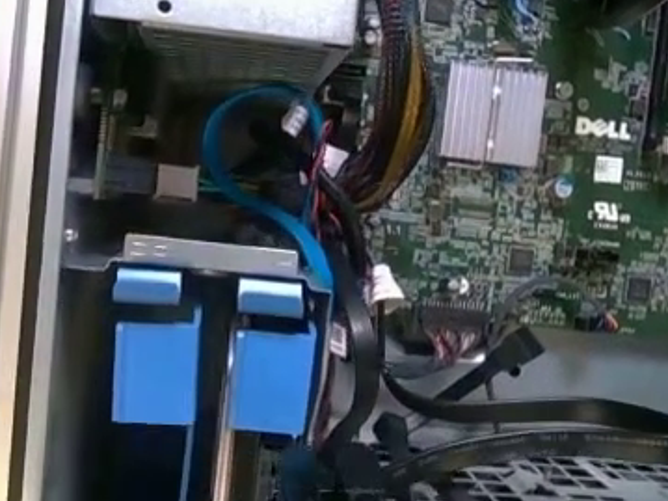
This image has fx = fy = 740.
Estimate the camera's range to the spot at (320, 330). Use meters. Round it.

0.19 m

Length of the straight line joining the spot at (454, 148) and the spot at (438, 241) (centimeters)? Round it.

4 cm

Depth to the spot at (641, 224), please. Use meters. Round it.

0.35 m

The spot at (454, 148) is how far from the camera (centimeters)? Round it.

32 cm

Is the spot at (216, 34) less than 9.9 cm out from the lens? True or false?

False

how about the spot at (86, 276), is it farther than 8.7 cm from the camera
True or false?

True

